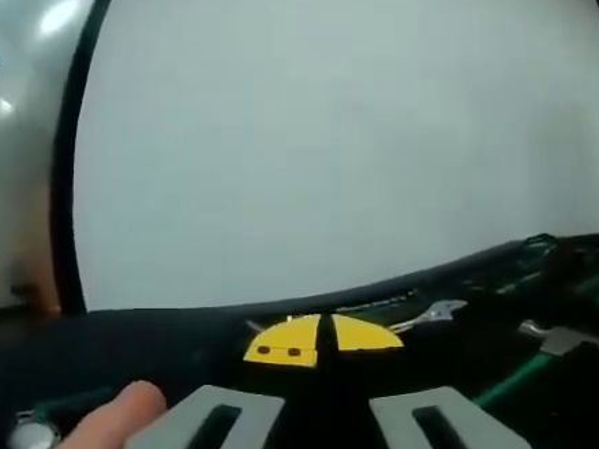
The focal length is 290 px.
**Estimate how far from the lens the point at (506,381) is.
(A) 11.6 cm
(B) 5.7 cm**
(A) 11.6 cm

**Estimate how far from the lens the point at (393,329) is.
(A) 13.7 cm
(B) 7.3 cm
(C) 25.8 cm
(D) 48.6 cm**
(C) 25.8 cm

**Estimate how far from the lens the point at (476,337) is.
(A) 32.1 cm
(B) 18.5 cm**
(B) 18.5 cm

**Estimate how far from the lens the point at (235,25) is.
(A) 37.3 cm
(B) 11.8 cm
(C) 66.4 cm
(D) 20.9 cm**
(C) 66.4 cm

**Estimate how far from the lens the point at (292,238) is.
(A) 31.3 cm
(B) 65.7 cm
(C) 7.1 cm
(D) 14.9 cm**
(B) 65.7 cm

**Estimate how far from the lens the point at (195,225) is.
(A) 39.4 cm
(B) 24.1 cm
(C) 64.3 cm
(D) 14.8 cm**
(C) 64.3 cm

